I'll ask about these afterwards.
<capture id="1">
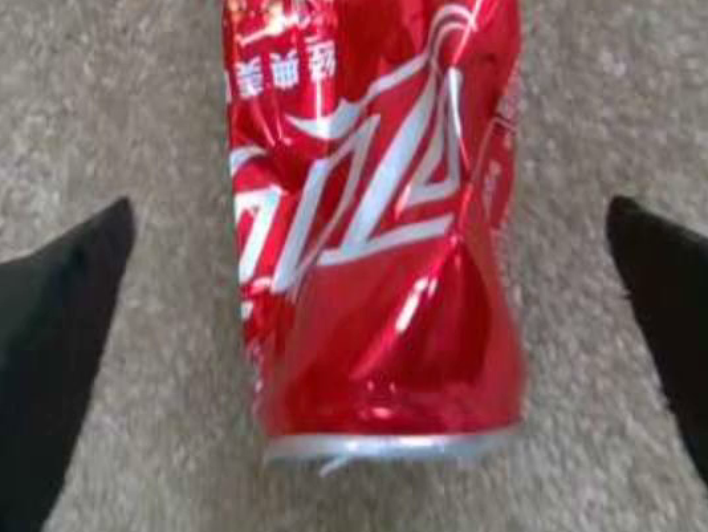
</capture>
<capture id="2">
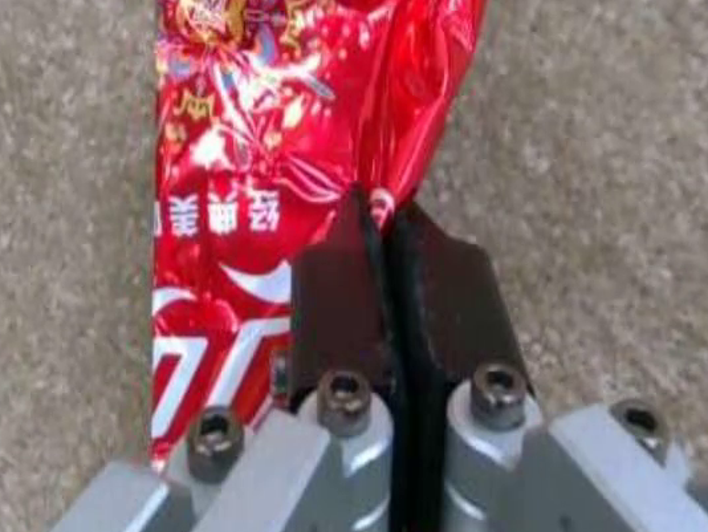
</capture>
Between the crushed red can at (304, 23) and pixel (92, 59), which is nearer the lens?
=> the crushed red can at (304, 23)
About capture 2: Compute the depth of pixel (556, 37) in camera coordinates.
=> 145 mm
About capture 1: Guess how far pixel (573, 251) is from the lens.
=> 152 mm
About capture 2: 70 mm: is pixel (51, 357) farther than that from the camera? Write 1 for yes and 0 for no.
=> 1
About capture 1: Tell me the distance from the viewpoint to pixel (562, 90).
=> 153 mm
